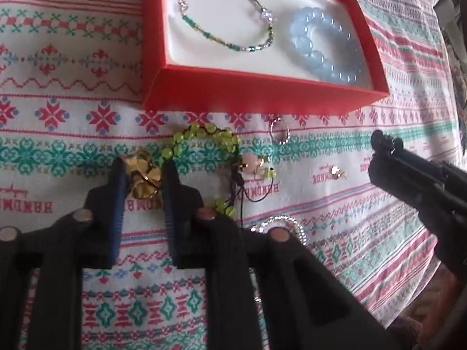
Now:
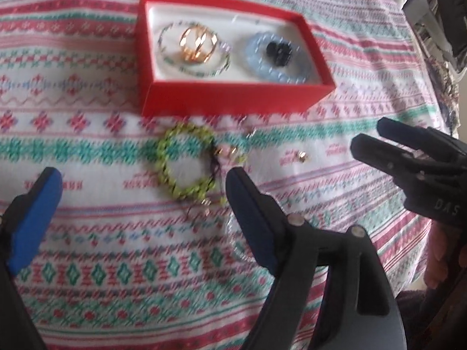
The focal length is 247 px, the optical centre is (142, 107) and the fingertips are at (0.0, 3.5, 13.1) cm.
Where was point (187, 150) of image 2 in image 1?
[200, 161]
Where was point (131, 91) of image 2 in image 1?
[131, 71]
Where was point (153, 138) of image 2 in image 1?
[155, 142]
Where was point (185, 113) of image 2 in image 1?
[203, 109]
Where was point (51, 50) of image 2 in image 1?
[23, 10]
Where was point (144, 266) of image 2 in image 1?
[131, 307]
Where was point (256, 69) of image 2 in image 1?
[304, 56]
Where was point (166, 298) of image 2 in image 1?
[154, 343]
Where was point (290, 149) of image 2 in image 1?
[325, 164]
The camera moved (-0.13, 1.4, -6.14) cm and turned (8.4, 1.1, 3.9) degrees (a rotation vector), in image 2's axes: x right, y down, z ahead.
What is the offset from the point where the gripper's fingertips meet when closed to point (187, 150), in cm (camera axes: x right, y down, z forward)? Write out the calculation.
Same point in image 1: (200, 161)
Lens distortion: small
Corrected for the turn = (200, 161) rotated by (-8.4, -1.1, -3.9) degrees = (202, 196)
Disparity in y = 196 - 150 = 46 px
Pixels from centre = 196 - 107 = 89 px
Depth = (focal length × move down - pixels from centre × move ahead) / disparity = (247 × 1.4 - 89 × (-6.14)) / 46 = (345.8 - (-546.46)) / 46 = 892.26 / 46 = 19.4 cm
Right of the camera = (x - centre x) × depth / focal length = (187 - 142) × 19.4 / 247 = 3.5 cm
Down from the camera = (y - centre y) × depth / focal length = (150 - 107) × 19.4 / 247 = 3.4 cm
Offset = (right, down, depth) - fingertips = (3.5, 3.4, 19.4) - (0.0, 3.5, 13.1) = (3.5, -0.1, 6.3) cm
Is that point where the fingertips would close? no
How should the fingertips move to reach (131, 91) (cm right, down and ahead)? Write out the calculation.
Same point in image 1: (131, 71)
Lens distortion: small
Corrected for the turn = (131, 71) rotated by (-8.4, -1.1, -3.9) degrees = (125, 108)
Disparity in y = 108 - 91 = 17 px
Pixels from centre = 108 - 107 = 1 px
Depth = (focal length × move down - pixels from centre × move ahead) / disparity = (247 × 1.4 - 1 × (-6.14)) / 17 = (345.8 - (-6.14)) / 17 = 351.94 / 17 = 20.7 cm
Right of the camera = (x - centre x) × depth / focal length = (131 - 142) × 20.7 / 247 = -0.9 cm
Down from the camera = (y - centre y) × depth / focal length = (91 - 107) × 20.7 / 247 = -1.3 cm
Offset = (right, down, depth) - fingertips = (-0.9, -1.3, 20.7) - (0.0, 3.5, 13.1) = (-0.9, -4.8, 7.6) cm
Is that point where the fingertips would close? no
